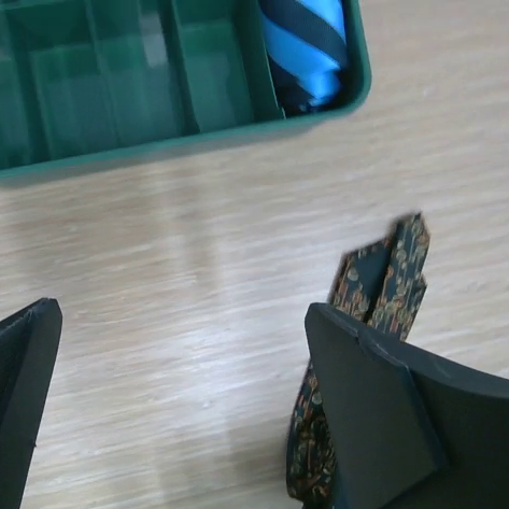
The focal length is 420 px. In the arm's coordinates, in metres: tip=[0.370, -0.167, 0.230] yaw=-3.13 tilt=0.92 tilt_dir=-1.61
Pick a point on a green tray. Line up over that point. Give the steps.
Green tray: at (27, 86)
Where the gripper would land: (168, 291)
Offset right in the picture ≈ -0.118 m
Offset up in the picture ≈ 0.170 m
Picture right, in the arm's axes = (cos(yaw), sin(yaw)) = (cos(-3.13), sin(-3.13)) = (-1.000, -0.012)
Picture up, in the arm's axes = (-sin(yaw), cos(yaw)) = (0.012, -1.000)
Move = offset right × picture right + offset up × picture up = -0.118 × (-1.000, -0.012) + 0.170 × (0.012, -1.000) = (0.120, -0.169) m
New position = tip + move = (0.370, -0.167) + (0.120, -0.169) = (0.490, -0.336) m
Length of the move = √(0.120² + (-0.169)²) = 0.207 m
Lined up before moving (within 0.02 m)? 0.207 ≥ 0.02, so no
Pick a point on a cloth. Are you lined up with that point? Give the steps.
Cloth: at (379, 287)
Where the gripper would land: (168, 291)
Offset right in the picture ≈ 0.188 m
Offset up in the picture ≈ 0.002 m
Picture right, in the arm's axes = (cos(yaw), sin(yaw)) = (cos(-3.13), sin(-3.13)) = (-1.000, -0.012)
Picture up, in the arm's axes = (-sin(yaw), cos(yaw)) = (0.012, -1.000)
Move = offset right × picture right + offset up × picture up = 0.188 × (-1.000, -0.012) + 0.002 × (0.012, -1.000) = (-0.188, -0.004) m
New position = tip + move = (0.370, -0.167) + (-0.188, -0.004) = (0.182, -0.171) m
Length of the move = √((-0.188)² + (-0.004)²) = 0.188 m
Lined up (within 0.02 m)? 0.188 ≥ 0.02, so no
